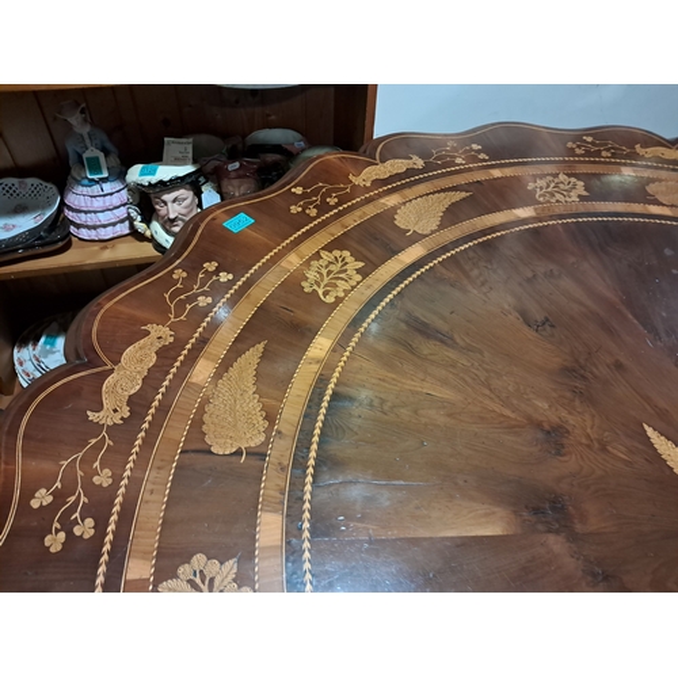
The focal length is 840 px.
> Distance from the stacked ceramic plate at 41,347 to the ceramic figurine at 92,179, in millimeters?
295 mm
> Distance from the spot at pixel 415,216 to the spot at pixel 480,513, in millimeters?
352 mm
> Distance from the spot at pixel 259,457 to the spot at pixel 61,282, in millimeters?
689 mm
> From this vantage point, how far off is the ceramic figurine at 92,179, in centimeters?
113.4 cm
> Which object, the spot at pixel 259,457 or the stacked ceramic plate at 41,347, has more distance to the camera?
The stacked ceramic plate at 41,347
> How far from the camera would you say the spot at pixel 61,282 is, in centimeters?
131.2 cm
